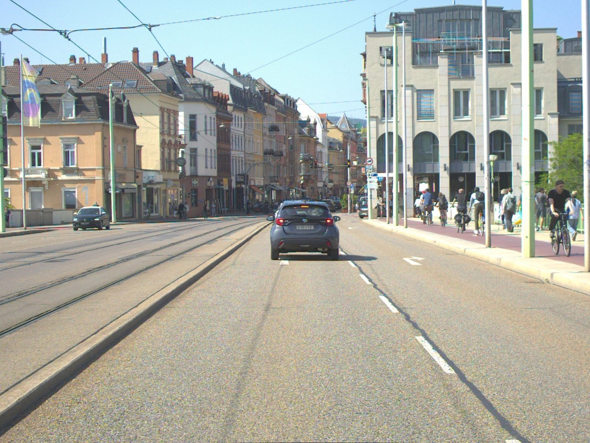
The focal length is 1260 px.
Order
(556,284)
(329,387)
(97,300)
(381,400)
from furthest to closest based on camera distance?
(556,284) → (97,300) → (329,387) → (381,400)

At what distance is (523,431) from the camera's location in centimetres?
822

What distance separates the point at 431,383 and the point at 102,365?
3.00 m

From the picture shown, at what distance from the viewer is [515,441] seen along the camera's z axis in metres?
7.95

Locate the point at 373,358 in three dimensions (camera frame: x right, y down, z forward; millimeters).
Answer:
(739, 1283, 11928)

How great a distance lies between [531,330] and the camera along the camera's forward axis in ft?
47.8

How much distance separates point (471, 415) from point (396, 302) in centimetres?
968

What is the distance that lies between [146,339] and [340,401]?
14.9 ft

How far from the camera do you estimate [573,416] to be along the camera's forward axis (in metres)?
8.87

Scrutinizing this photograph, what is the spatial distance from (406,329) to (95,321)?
362 centimetres

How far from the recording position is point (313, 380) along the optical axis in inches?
414

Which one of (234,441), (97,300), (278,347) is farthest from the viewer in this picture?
(97,300)

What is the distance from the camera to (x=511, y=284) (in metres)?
22.7

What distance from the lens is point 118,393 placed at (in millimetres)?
9862

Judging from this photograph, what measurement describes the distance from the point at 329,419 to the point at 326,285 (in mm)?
13567

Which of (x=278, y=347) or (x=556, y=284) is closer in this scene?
(x=278, y=347)

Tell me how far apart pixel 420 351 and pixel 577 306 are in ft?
20.1

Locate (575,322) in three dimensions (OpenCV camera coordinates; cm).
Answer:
(348, 125, 1561)

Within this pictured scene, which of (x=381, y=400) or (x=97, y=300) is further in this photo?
(x=97, y=300)

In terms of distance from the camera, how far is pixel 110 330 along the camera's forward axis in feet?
44.5

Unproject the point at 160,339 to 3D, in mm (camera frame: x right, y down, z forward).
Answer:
(-1450, 1256, 13625)

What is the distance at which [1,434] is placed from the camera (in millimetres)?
7984

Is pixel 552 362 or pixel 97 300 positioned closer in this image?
pixel 552 362
